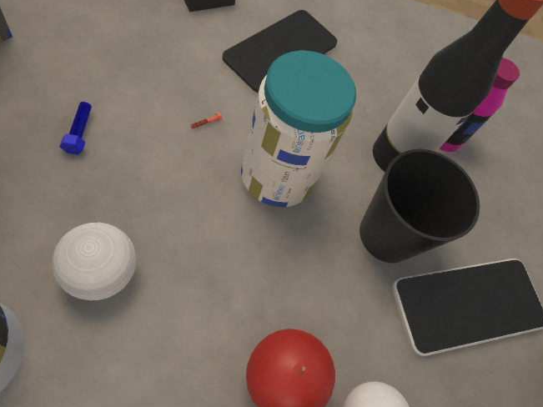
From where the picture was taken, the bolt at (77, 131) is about 0.45 metres away.
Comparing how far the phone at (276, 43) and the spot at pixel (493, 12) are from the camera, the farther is the phone at (276, 43).
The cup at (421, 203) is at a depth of 0.46 metres.
